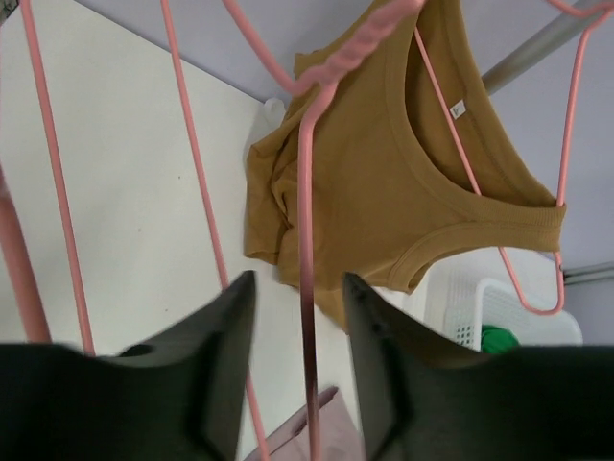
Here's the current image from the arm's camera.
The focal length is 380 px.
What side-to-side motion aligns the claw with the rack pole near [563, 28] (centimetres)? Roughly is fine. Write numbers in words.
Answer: right: nineteen centimetres
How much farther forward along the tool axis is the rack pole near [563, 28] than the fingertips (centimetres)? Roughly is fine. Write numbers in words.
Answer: twenty-one centimetres
